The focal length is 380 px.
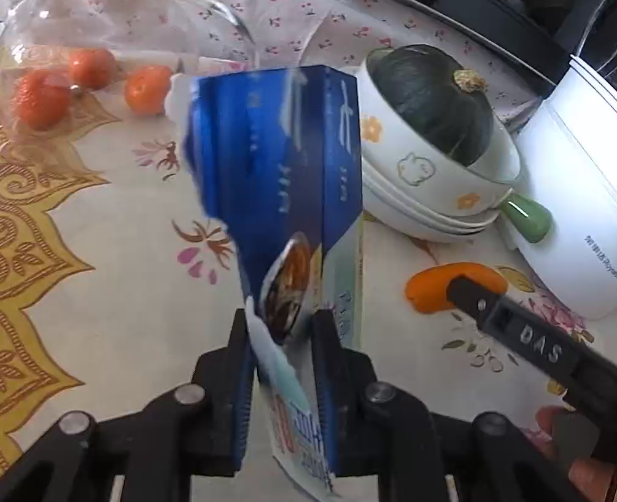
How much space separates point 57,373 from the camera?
0.132m

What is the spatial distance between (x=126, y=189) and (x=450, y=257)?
23.4cm

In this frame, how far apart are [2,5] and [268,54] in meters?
0.278

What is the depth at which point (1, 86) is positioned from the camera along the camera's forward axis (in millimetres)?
166

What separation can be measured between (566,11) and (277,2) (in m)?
0.326

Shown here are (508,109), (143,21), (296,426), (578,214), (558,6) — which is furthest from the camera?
(508,109)

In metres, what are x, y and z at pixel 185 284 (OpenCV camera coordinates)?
(-0.062, 0.018, 0.184)

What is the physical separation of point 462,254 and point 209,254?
19.9 centimetres

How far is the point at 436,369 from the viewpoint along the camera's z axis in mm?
215

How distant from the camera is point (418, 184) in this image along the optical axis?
0.232 meters

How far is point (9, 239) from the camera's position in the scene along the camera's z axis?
151 mm

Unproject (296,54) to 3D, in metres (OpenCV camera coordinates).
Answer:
(-0.009, -0.192, 0.335)

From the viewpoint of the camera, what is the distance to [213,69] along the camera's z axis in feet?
0.961

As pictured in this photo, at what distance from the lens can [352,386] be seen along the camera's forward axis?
0.085 m

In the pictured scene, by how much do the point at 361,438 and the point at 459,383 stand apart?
6.82 inches

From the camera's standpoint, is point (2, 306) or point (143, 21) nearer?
point (2, 306)

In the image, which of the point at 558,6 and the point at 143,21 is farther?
the point at 558,6

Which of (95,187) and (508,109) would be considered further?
(508,109)

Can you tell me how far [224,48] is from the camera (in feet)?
1.024

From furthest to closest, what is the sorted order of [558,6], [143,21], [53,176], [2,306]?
[558,6], [53,176], [143,21], [2,306]

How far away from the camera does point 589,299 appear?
28.1 cm

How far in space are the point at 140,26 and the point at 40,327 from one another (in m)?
0.161

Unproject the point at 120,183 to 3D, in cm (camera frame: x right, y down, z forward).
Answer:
(-11.1, -3.9, 20.1)
